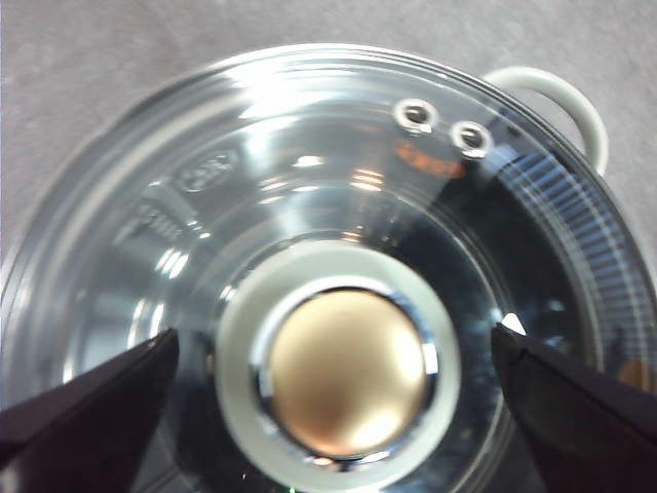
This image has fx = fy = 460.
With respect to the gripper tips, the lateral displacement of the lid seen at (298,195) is 1.9 cm left.
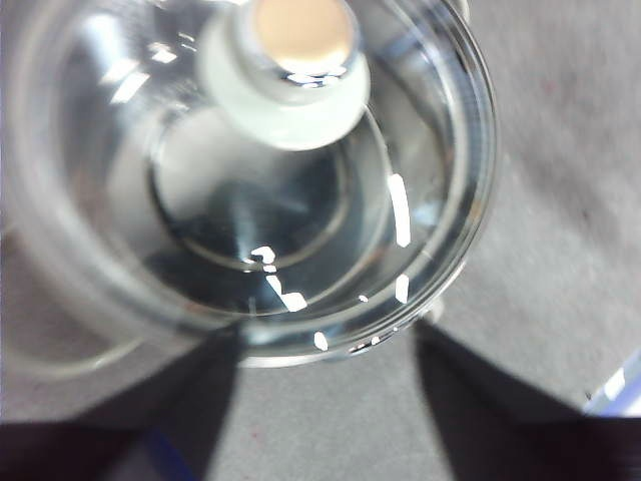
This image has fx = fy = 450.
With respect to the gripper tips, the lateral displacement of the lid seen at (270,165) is 4.5 cm left.
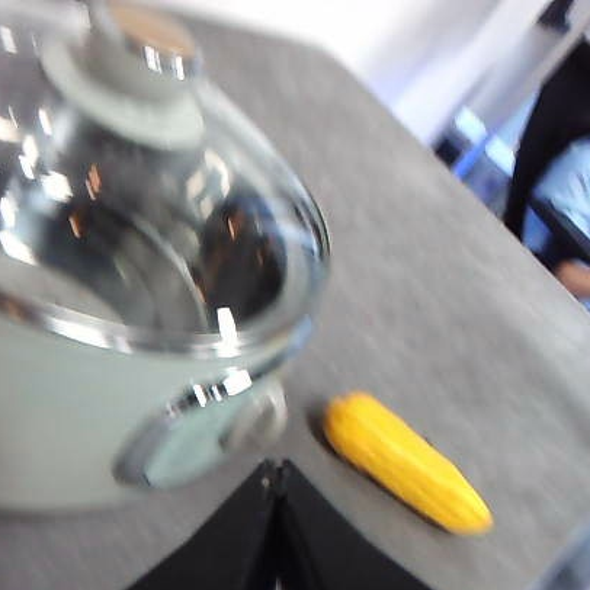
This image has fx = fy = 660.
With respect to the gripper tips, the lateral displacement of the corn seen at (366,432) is 6.0 cm right.
